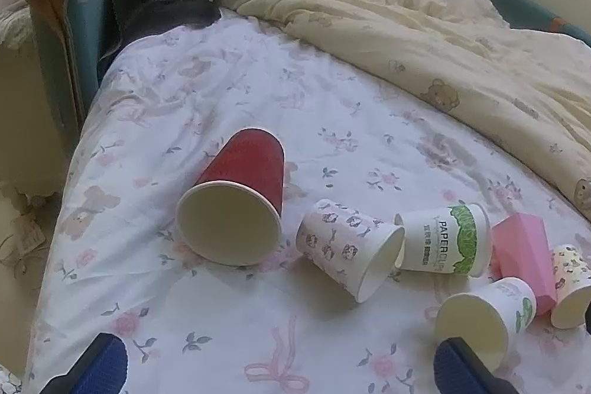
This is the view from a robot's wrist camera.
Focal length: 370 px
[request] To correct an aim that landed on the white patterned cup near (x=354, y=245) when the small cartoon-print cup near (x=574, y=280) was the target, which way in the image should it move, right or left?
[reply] Right.
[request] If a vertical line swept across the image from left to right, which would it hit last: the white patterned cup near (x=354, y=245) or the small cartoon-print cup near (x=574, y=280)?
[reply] The small cartoon-print cup.
